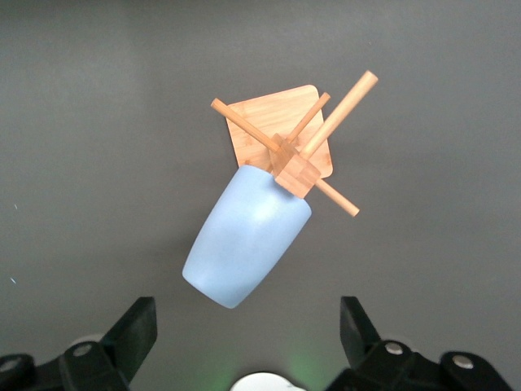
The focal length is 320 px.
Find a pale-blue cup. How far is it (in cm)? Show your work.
Location: (257, 217)
Opposite edges: (209, 214), (277, 262)
Span in the image = √((277 - 209)² + (262 - 214)²) = 83 px
Real span ≈ 6.9 cm
Depth = focal length × real span / span in the image = 320 × 6.9 / 83 = 26.6 cm
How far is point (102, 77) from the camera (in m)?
0.532
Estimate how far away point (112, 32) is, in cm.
51.7
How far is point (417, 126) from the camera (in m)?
0.558
